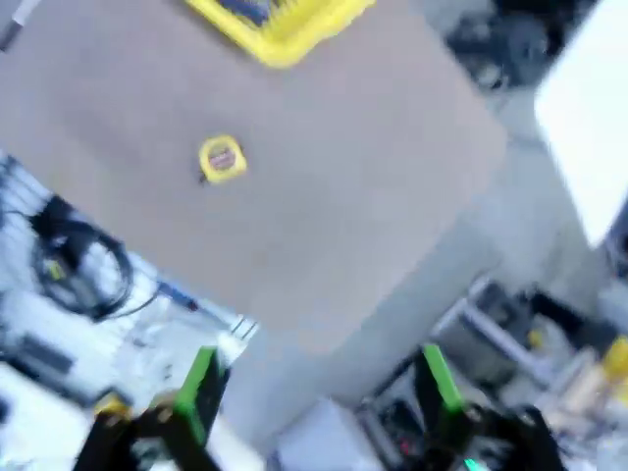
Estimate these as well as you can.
Prompt: Is the basket or is the small round yellow tape measure @ x=221, y=157 the farther one from the camera?
Response: The small round yellow tape measure

Prompt: Any idea how wide the small round yellow tape measure @ x=221, y=157 is? Answer in cm.
Response: 6.1 centimetres

